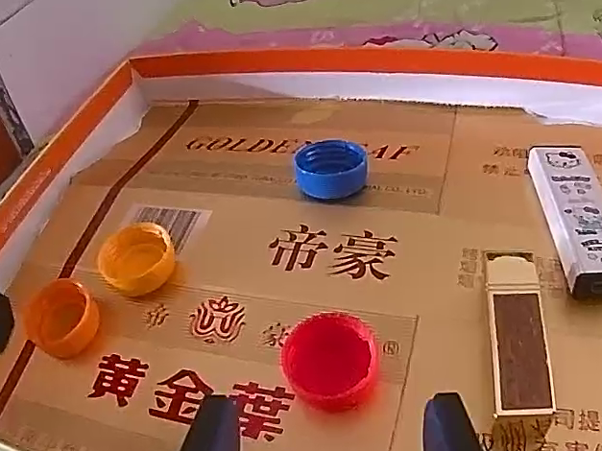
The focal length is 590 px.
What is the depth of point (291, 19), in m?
0.40
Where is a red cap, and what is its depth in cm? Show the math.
Pixel: (328, 360)
Edges: (280, 361), (378, 361)
Apparent size = 378 - 280 = 98 px
True size ≈ 3.1 cm
Distance from the camera = focal length × true size / apparent size = 590 × 3.1 / 98 = 18.7 cm
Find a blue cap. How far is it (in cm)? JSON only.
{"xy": [328, 170], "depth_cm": 24.4}
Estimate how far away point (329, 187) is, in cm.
23.7
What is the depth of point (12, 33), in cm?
31.2
